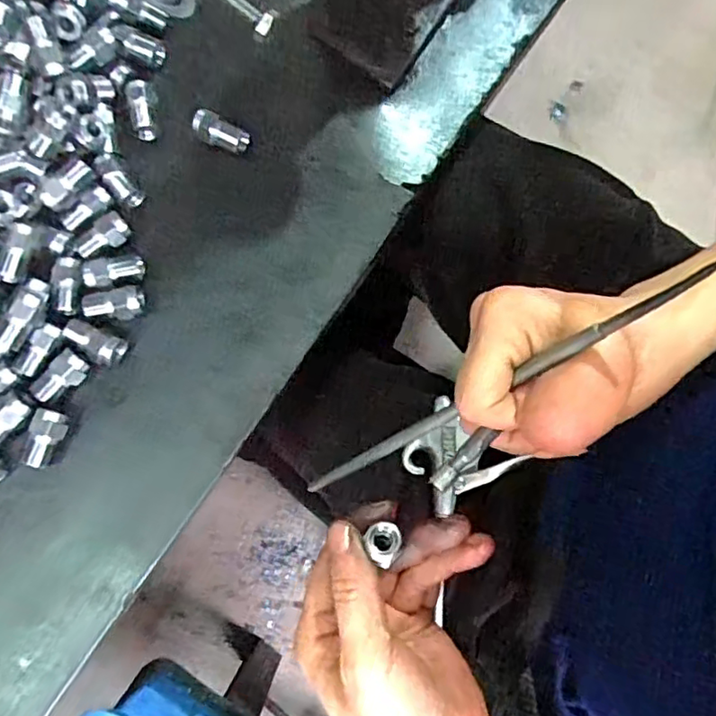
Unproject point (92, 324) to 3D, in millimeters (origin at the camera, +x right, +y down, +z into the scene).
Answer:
(-137, -17, 313)

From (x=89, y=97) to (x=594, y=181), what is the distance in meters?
0.325

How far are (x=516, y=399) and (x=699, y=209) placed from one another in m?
0.963

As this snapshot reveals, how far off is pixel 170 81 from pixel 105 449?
0.675ft

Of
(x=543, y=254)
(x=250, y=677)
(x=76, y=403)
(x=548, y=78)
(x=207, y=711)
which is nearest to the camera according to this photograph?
(x=76, y=403)

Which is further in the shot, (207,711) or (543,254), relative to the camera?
(207,711)

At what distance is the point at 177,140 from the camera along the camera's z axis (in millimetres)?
346

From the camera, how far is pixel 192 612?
85.3 centimetres

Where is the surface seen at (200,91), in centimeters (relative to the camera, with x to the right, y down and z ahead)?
(-8.9, -15.0, 34.0)

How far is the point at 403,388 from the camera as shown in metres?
0.465

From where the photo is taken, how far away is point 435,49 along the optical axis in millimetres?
356

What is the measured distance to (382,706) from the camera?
0.235 meters

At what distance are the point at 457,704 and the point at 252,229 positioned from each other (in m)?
0.258

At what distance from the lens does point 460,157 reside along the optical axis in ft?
1.286

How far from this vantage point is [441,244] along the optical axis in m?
0.422

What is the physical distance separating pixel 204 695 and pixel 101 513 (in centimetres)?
26.9

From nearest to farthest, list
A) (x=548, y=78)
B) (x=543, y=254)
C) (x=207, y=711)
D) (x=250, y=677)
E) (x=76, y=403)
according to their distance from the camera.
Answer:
(x=76, y=403), (x=543, y=254), (x=207, y=711), (x=250, y=677), (x=548, y=78)

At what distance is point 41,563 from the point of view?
30.6cm

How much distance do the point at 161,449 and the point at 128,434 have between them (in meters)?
0.019

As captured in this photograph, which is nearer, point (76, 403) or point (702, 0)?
point (76, 403)

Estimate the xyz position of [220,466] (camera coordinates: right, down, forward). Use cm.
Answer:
(-7.2, 5.7, 31.9)

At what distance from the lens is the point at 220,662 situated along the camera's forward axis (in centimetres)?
85.9
